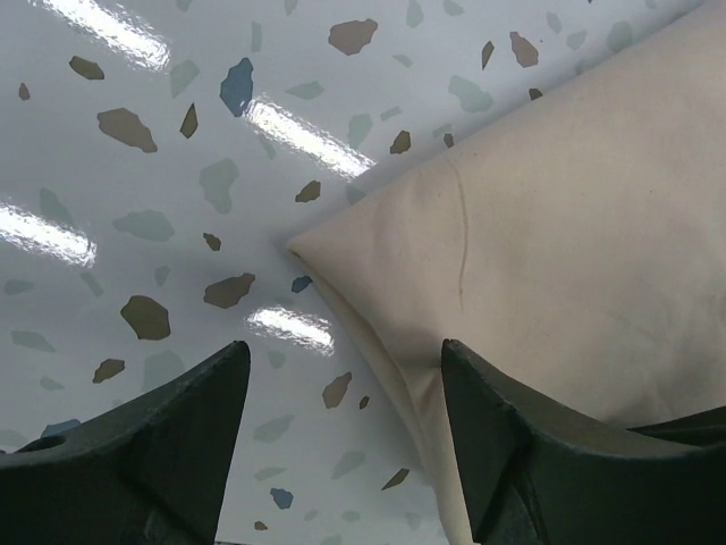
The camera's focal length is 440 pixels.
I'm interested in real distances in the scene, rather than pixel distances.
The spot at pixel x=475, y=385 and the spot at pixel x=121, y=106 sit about 15 centimeters from each other.
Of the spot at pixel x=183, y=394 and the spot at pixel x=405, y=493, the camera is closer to the spot at pixel x=183, y=394.
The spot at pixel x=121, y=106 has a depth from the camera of 16 centimeters.
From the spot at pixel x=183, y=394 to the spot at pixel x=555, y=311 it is 15 centimeters.
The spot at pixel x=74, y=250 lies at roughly 16 centimeters from the camera.
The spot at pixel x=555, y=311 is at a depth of 18 centimeters.
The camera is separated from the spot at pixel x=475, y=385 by 11 centimeters.
